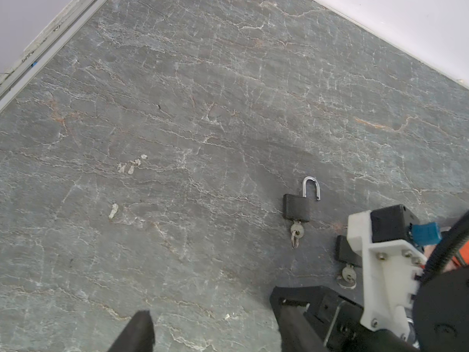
On which side of the silver key located at [298, 231] do the gripper's jaws appear in the photo, left or right?
Left.
Is the tool center point of the end effector to the left of the black padlock located at [295, 202]? True or false?
True.
